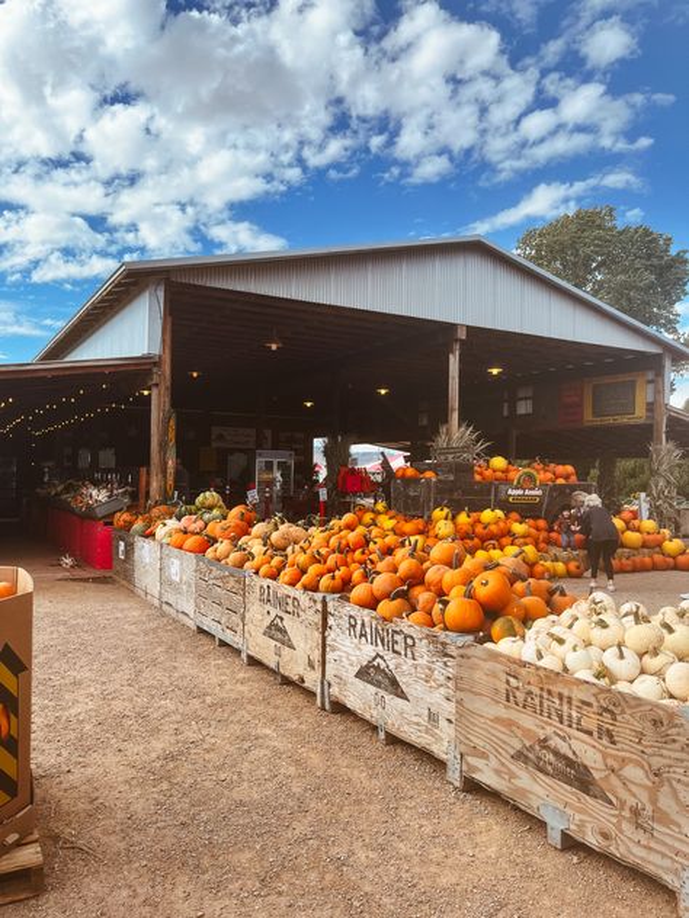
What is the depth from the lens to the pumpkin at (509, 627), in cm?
357.2
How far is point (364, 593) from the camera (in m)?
4.301
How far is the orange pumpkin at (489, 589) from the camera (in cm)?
375.6
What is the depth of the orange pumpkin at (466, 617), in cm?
361.7
